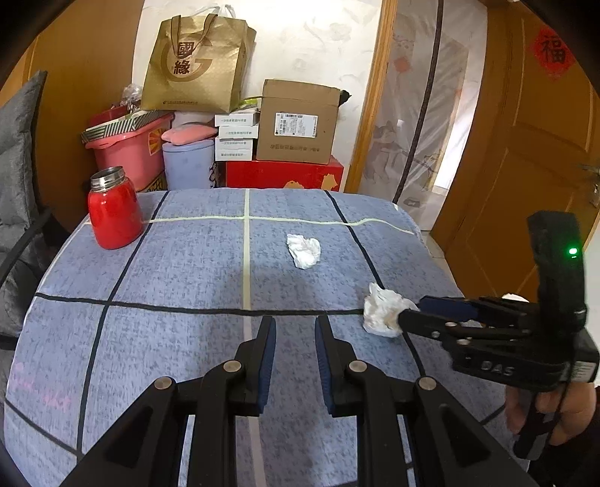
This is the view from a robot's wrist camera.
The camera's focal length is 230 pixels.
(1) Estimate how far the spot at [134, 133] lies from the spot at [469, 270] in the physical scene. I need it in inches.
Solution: approximately 61 inches
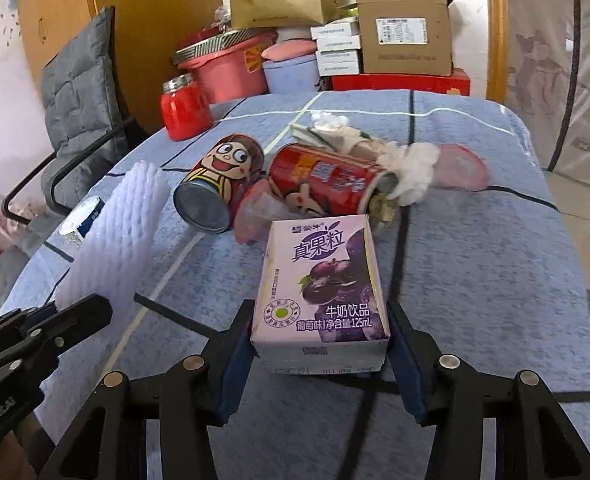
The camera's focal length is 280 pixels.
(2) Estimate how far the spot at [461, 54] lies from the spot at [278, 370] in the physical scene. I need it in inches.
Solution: approximately 38 inches
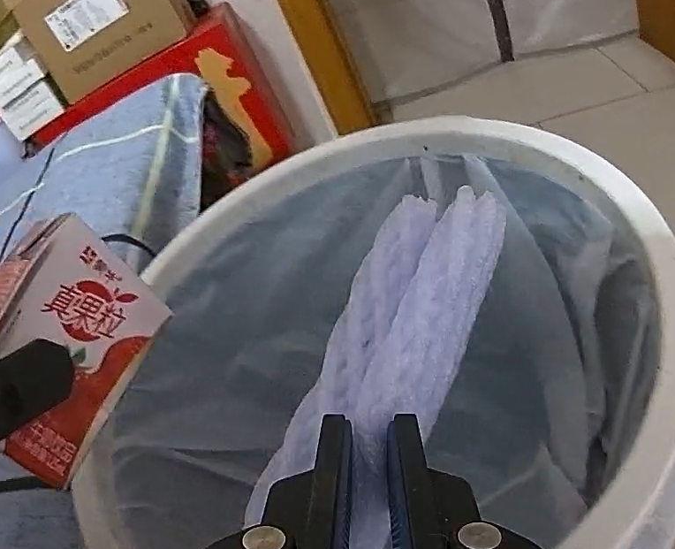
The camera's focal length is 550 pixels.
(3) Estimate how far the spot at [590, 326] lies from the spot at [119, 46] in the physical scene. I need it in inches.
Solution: approximately 33 inches
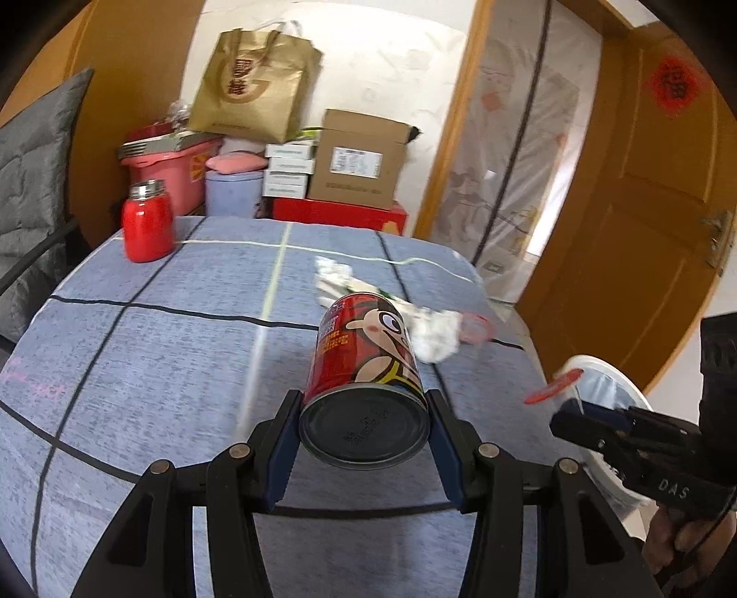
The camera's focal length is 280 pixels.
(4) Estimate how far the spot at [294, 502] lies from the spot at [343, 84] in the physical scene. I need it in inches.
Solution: approximately 40 inches
